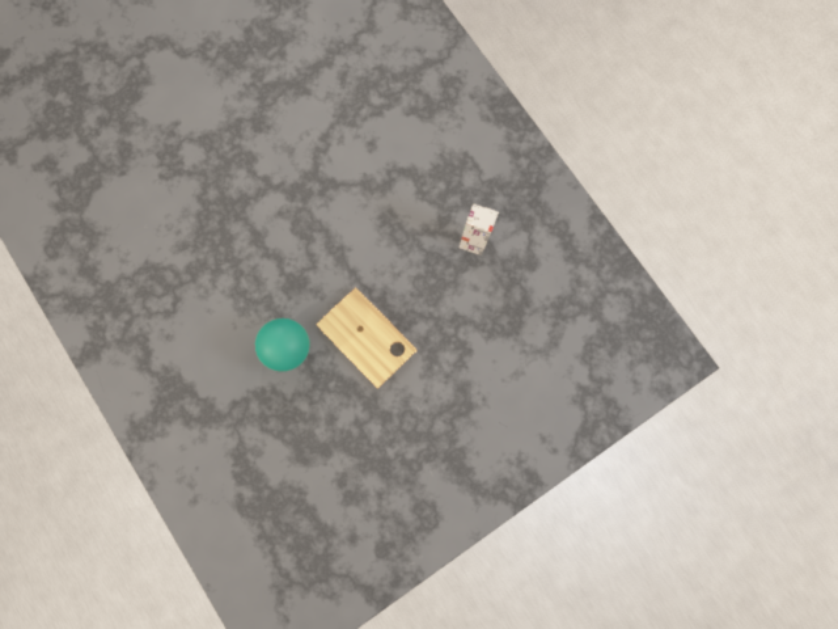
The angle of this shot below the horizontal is 80 deg.
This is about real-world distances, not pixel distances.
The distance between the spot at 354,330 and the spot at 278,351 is 90 mm.
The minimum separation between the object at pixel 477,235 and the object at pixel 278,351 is 196 mm.
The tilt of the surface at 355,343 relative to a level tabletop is 0 deg.
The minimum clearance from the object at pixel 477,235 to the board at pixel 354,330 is 117 mm.
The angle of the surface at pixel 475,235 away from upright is 0 deg.
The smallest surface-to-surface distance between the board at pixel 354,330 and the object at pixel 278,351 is 16 mm.
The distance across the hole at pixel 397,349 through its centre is 17 mm.
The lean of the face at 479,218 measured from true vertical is 89 deg.
